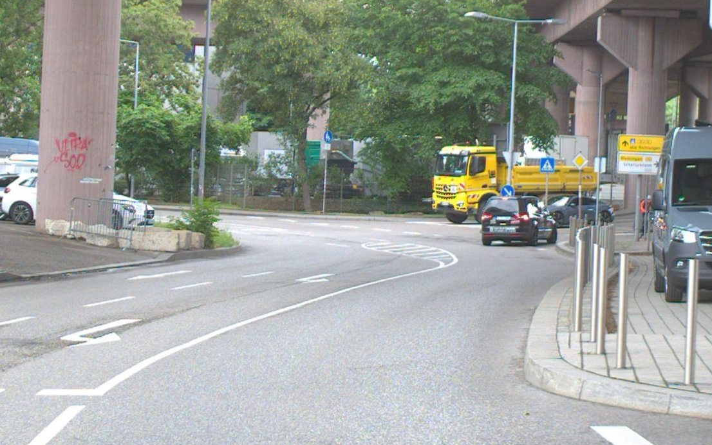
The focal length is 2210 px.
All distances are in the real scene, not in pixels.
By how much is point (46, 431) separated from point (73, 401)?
7.72ft

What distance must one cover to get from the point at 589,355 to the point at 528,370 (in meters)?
0.70

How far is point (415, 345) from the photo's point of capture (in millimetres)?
22964

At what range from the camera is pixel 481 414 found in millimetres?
15788

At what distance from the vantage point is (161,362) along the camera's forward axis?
67.1ft

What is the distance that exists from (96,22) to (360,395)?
40.9 metres

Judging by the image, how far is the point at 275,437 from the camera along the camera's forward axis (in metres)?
14.1

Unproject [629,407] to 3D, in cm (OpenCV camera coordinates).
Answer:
(197, 133, 1592)

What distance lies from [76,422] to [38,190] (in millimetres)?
48903

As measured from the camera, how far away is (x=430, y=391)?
17664mm

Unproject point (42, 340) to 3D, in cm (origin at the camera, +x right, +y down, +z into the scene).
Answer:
(-330, 124, 2322)

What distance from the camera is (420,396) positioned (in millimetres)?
17187

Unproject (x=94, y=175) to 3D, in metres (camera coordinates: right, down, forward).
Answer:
(-6.78, -1.22, 57.17)

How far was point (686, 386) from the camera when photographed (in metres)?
16.4

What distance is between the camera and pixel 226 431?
14.6 m

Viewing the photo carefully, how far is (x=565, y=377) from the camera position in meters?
17.4
